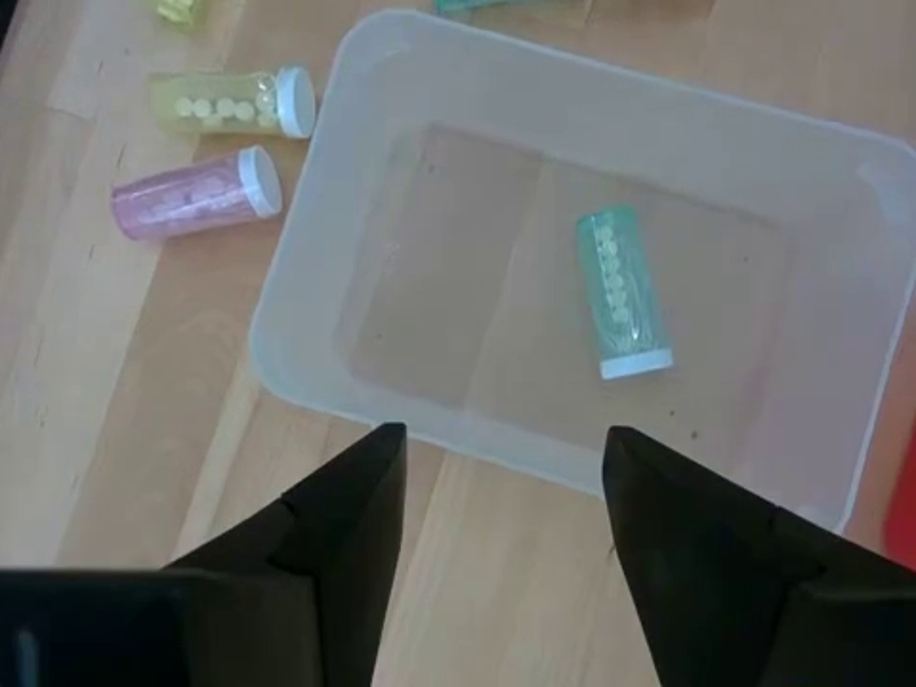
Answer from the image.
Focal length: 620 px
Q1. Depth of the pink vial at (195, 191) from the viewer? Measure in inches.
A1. 9.6 in

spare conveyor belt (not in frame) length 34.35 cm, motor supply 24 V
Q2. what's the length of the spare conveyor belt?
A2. The spare conveyor belt is 34.35 cm long.

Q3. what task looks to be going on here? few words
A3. Sorting vials into or out of a bin

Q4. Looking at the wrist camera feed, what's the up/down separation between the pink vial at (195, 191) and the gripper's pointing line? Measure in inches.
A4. up by 1.2 in

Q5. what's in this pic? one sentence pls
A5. A gripper is over a wooden surface with a translucent plastic bin holding a green vial with a white cap, and more colored vials lie outside the bin.

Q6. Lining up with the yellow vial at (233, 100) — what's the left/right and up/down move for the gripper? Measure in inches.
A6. left by 3.9 in, up by 2.6 in

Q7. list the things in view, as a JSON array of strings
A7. ["translucent plastic bin", "green vial with white cap", "yellow vial with white cap", "pink-purple vial with white cap", "black gripper fingers", "wooden surface", "red object at right edge", "yellow object at top left edge", "green object at top edge"]

